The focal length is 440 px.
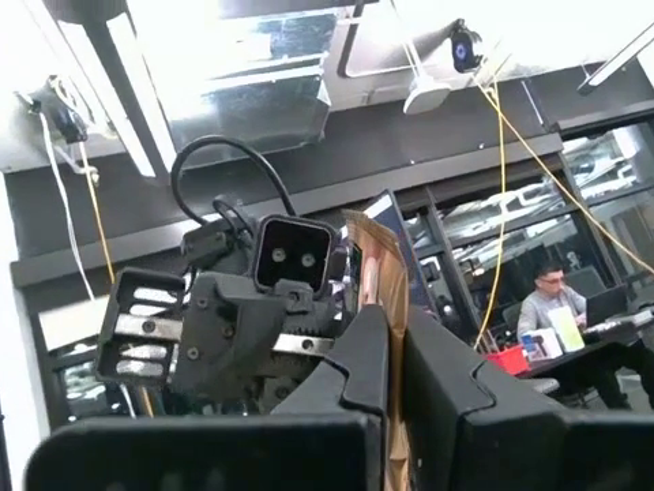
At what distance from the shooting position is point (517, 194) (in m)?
4.021

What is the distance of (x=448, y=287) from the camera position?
3650 millimetres

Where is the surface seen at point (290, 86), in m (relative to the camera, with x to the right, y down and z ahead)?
(-0.224, -1.006, 2.807)

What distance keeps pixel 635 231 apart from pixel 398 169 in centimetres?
257.8

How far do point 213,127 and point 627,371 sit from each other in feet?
10.357

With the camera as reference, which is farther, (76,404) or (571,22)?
(571,22)

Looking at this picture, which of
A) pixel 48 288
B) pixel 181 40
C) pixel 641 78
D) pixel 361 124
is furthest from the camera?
pixel 641 78

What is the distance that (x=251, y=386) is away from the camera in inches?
8.65

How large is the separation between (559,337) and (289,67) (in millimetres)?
2144

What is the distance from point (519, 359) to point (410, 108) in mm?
1487

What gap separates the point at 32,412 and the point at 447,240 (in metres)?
3.302

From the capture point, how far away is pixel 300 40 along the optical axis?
2.434 m

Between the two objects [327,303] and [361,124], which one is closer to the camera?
[327,303]

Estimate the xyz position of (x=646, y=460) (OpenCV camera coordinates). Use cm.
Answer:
(2.6, 1.7, 3.4)

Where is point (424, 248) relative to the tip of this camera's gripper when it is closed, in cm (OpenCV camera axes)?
(82.7, 1.1, 364.7)

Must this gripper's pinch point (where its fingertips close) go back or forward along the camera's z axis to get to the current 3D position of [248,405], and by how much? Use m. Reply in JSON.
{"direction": "forward", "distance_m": 0.115}

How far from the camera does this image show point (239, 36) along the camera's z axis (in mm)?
2314

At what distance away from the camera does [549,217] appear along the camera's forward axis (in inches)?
157.80

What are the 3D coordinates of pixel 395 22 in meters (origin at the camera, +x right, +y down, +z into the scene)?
(0.498, -1.603, 3.128)

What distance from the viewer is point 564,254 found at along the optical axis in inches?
153.18

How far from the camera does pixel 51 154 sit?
3.507m

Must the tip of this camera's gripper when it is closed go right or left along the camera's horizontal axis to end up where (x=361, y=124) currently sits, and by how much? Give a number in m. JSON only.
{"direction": "right", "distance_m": 0.292}

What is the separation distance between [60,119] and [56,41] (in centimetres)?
177.9

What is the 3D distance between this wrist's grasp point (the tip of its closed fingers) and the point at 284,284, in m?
0.145

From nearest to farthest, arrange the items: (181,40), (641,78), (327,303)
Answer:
(327,303) < (181,40) < (641,78)

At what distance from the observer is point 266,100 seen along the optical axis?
2.878m

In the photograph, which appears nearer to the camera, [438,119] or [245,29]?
[245,29]
